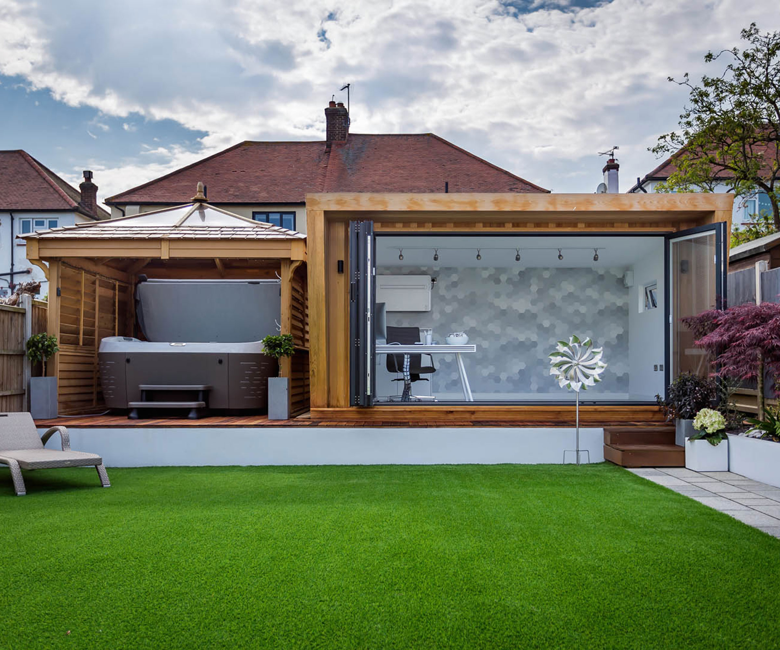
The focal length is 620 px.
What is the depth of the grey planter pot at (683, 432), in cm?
616.8
